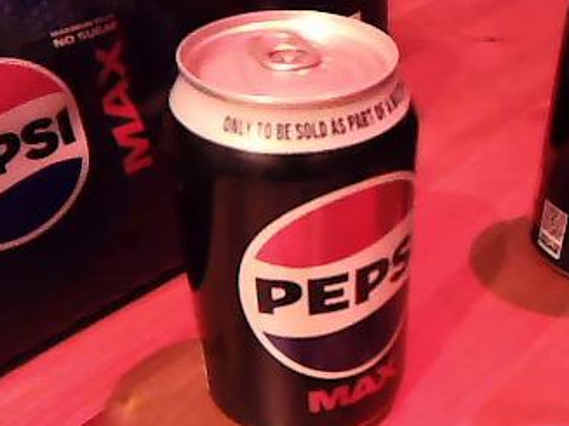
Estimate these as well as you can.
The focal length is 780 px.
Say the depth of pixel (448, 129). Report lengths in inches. It's about 16.2 in away.
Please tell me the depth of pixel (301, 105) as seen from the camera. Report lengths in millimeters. It's about 180 mm away.
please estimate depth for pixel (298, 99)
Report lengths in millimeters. It's roughly 180 mm from the lens.
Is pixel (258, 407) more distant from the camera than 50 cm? Nope
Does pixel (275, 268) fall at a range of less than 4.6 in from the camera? Nope
